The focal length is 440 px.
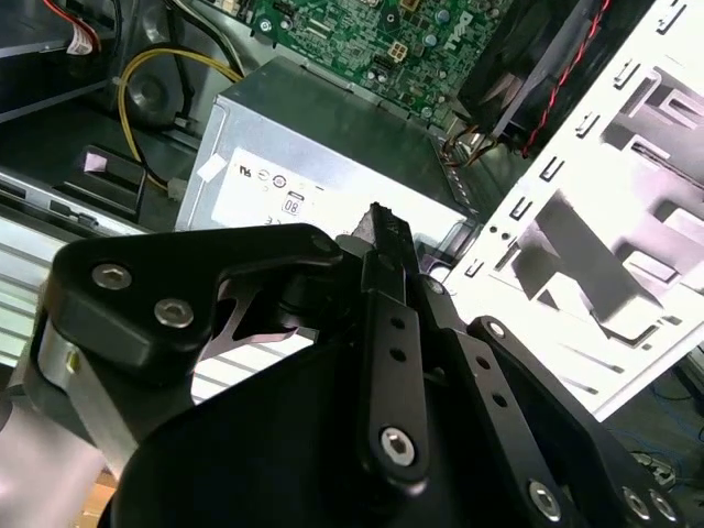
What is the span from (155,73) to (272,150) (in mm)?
193

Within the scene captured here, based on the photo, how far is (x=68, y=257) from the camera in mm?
74

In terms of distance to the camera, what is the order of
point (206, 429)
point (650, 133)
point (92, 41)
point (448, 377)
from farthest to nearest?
1. point (650, 133)
2. point (92, 41)
3. point (448, 377)
4. point (206, 429)

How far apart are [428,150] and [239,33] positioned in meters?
0.16

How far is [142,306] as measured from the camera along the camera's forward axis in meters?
0.07

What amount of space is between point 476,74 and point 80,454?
45.0 centimetres

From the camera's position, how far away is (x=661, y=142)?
13.47 inches

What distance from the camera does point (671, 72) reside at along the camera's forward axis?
0.32 meters

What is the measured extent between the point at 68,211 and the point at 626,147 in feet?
1.22

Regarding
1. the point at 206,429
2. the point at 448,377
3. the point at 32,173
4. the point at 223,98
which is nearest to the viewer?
the point at 206,429

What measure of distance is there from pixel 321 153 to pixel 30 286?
183 mm

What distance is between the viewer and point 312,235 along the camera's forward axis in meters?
0.12

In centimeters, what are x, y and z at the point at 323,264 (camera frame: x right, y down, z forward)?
(-0.7, 0.1, 11.0)

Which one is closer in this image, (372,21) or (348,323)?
(348,323)

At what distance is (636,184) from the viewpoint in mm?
362

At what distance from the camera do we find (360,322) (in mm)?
93

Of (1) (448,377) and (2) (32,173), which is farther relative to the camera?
(2) (32,173)

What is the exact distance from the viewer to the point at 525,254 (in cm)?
40.3

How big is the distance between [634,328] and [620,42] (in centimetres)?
17.9

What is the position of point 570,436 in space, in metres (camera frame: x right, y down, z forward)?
(0.046, 0.037, 0.090)

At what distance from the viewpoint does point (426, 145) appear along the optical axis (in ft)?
1.00

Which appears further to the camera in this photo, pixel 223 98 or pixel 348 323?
pixel 223 98

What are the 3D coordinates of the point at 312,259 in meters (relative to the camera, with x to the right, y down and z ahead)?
(-0.009, -0.001, 0.109)
